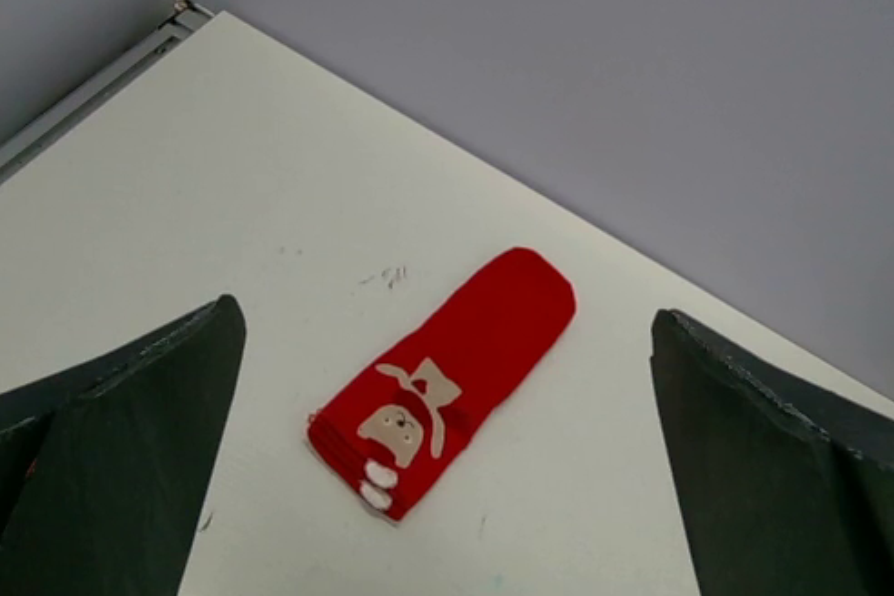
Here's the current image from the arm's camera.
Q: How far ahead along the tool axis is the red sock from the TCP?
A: 129 mm
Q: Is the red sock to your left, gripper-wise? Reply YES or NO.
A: YES
